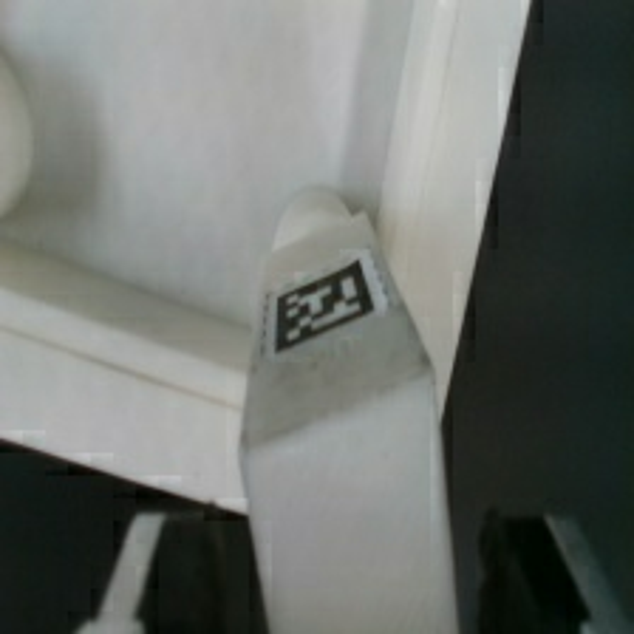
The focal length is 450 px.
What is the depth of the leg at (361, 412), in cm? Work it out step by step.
Physical size ≈ 3.1 cm
Endpoints: (242, 424), (437, 406)
Apparent size = √((437 - 242)² + (424 - 406)²) = 196 px
Depth = focal length × physical size / apparent size = 450 × 3.1 / 196 = 7.1 cm
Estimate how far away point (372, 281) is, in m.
0.094
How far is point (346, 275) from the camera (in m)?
0.100
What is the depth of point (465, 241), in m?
0.141
